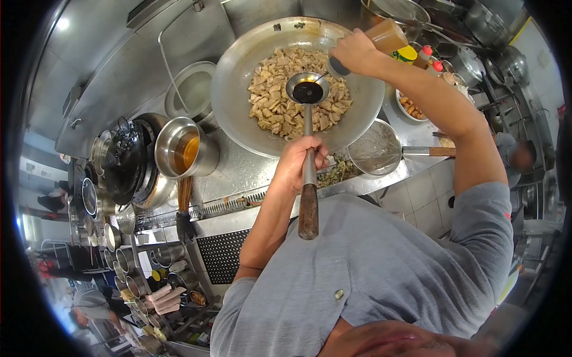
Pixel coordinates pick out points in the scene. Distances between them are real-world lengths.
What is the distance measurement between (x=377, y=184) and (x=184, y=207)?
815 mm

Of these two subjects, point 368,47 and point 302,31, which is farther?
point 302,31

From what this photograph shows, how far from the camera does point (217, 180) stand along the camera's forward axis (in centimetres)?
77.4

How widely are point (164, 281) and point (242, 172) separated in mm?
1187

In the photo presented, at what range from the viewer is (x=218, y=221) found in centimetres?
69.2

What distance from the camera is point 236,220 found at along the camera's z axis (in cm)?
69.1

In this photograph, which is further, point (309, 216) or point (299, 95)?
point (299, 95)

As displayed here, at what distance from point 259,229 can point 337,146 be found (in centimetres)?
28.0

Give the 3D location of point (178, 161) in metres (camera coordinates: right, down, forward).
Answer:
(-0.519, 0.003, 0.716)

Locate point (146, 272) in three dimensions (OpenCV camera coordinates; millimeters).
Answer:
(-1679, 1282, 1292)

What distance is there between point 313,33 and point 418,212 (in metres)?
1.590

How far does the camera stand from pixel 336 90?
0.598 metres

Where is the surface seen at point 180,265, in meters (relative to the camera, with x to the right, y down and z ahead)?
(-0.893, 0.835, 1.076)

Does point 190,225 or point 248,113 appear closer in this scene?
point 248,113

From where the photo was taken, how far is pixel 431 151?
573mm

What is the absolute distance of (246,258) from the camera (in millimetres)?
339

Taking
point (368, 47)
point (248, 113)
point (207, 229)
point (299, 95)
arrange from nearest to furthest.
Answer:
point (368, 47) → point (299, 95) → point (248, 113) → point (207, 229)

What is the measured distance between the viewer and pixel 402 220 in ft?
0.801

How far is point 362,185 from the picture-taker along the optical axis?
2.110 ft

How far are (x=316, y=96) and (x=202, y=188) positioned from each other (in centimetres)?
63.5

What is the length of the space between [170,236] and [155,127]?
546 mm

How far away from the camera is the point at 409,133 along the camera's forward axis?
660mm

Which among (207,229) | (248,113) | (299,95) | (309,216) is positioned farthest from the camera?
(207,229)
